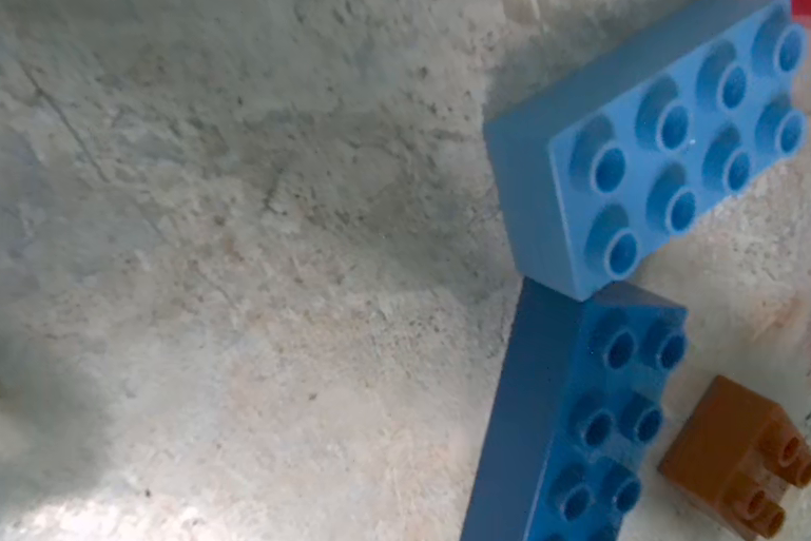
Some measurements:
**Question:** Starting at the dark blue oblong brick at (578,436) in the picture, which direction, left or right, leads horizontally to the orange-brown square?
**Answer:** right

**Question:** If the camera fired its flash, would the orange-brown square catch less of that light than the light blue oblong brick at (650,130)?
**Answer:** yes

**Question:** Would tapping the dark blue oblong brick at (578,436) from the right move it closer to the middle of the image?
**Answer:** yes

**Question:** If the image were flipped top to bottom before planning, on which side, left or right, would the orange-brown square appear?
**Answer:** right

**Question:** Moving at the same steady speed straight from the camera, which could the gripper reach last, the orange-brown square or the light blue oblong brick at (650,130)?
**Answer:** the orange-brown square

